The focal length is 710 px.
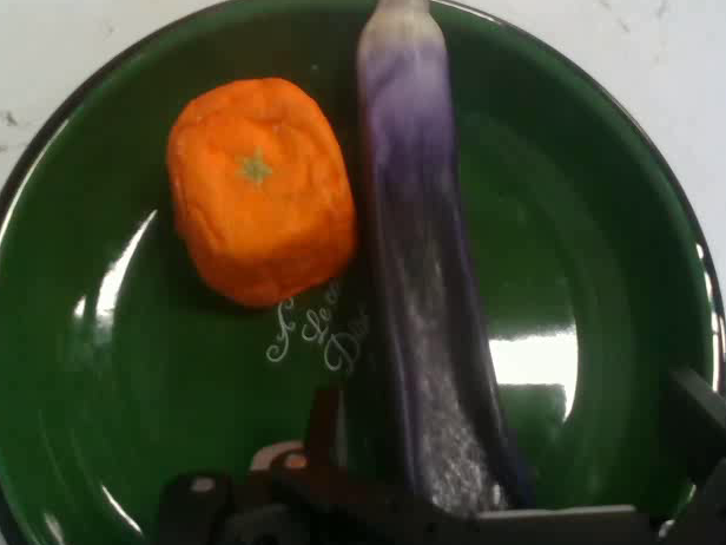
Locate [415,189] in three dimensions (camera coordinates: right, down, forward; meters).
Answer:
(0.016, -0.025, 0.216)

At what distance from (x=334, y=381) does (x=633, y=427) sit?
0.098m

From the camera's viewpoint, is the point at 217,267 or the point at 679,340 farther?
the point at 679,340

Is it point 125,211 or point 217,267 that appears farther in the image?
point 125,211

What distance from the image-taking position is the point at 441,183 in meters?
0.217

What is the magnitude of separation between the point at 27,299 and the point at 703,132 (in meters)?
0.247

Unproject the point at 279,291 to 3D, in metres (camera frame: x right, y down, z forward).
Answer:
(-0.026, 0.006, 0.226)

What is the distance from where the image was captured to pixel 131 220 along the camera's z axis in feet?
0.776

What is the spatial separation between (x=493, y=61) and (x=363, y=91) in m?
0.053

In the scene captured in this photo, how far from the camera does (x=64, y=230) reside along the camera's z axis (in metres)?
0.222

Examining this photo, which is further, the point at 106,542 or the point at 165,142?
the point at 165,142

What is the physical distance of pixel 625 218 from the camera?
249mm

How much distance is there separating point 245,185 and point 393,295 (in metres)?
0.052

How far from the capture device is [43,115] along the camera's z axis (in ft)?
0.820

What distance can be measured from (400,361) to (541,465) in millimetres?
70

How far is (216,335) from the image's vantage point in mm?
235

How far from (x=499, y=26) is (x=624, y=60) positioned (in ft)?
0.223

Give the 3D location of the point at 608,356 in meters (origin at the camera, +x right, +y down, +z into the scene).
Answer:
(0.084, 0.029, 0.244)

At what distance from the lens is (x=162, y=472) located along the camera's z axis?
0.729ft

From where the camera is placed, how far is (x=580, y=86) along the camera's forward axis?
24.6 centimetres

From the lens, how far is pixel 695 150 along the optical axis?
0.276 m
